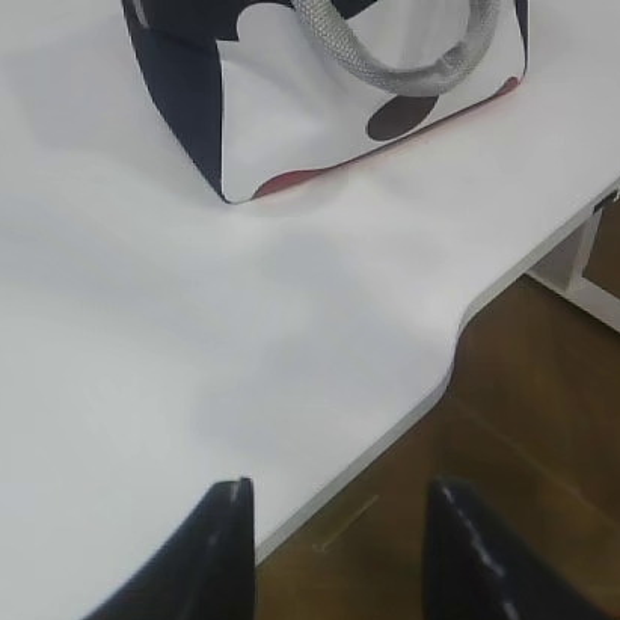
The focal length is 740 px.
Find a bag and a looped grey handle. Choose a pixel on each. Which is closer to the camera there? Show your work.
Bag: pixel (275, 91), depth ≈ 40.1 cm
Looped grey handle: pixel (370, 71), depth ≈ 34.7 cm
Comparison: 34.7 < 40.1
Closer: looped grey handle
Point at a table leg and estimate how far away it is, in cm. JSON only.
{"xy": [560, 270], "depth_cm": 132.1}
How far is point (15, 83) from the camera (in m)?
0.568
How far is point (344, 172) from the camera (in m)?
0.474
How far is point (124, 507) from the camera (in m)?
0.341
